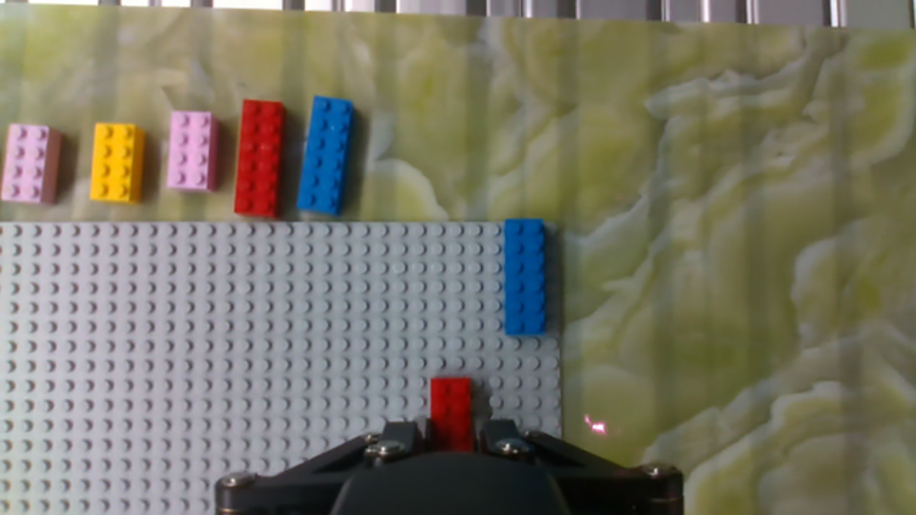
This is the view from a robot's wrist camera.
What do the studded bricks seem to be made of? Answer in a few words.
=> Hard, shiny plastic
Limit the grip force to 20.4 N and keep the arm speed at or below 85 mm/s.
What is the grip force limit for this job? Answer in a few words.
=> 20.4 N
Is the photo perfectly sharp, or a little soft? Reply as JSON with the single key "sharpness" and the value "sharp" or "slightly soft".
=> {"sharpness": "slightly soft"}
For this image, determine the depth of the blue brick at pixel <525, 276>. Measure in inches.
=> 10.4
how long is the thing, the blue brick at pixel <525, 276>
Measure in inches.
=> 1.9
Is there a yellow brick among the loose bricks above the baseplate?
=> Yes, there is a yellow brick in the row above the baseplate.
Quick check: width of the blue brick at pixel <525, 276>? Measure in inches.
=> 0.6
